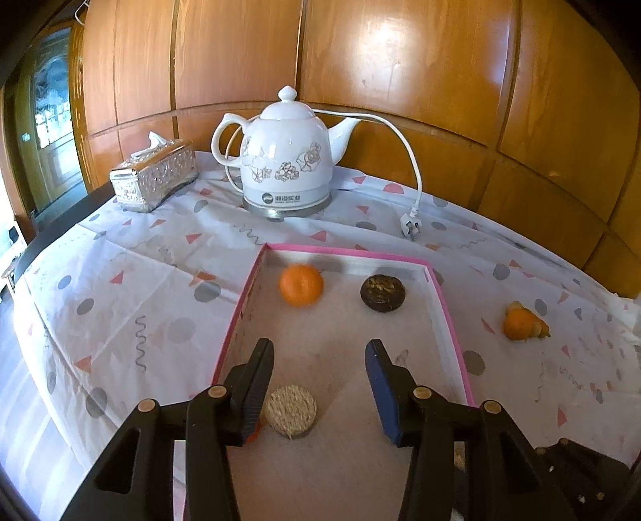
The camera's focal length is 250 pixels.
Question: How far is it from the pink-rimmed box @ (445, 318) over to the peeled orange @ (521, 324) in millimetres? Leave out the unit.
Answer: 117

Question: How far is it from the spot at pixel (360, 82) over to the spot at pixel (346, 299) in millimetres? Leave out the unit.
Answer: 388

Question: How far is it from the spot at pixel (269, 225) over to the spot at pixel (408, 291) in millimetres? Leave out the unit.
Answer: 205

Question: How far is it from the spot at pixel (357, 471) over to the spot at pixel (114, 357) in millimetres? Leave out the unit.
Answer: 236

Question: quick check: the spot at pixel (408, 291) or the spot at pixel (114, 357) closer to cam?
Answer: spot at pixel (114, 357)

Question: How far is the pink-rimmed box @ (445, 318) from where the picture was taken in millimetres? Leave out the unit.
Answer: 205

